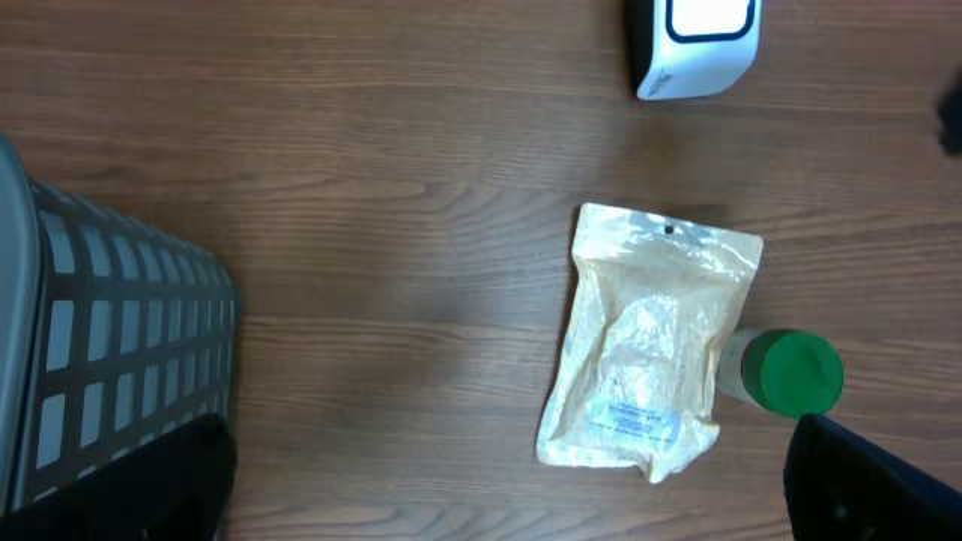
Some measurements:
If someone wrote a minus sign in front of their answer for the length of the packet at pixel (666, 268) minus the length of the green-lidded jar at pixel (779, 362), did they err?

Yes

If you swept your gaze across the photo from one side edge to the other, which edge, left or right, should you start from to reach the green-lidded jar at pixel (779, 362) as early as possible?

Right

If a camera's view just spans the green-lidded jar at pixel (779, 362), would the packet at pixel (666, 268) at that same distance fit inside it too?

No

